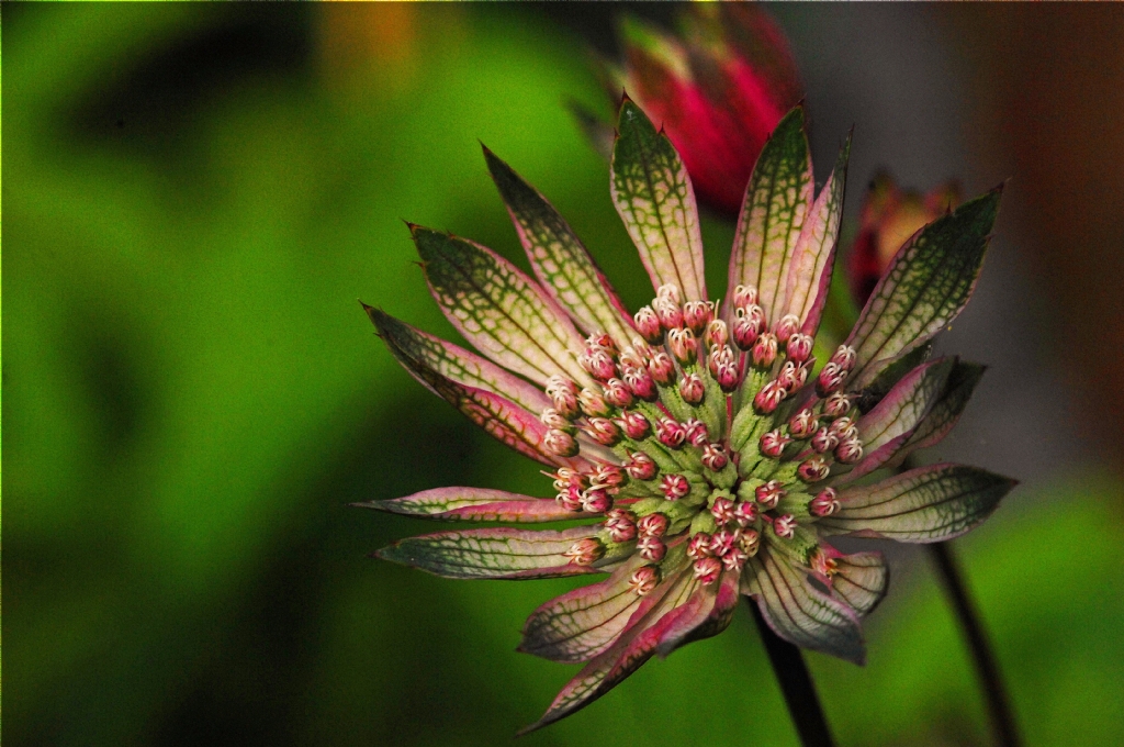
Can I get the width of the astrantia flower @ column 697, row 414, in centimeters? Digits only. 3.1
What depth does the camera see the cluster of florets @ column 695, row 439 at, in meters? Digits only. 0.071
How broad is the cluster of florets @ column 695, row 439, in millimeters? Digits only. 15
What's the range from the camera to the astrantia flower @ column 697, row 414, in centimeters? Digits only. 7.4
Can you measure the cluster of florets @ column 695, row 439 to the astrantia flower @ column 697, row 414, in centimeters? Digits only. 0.3
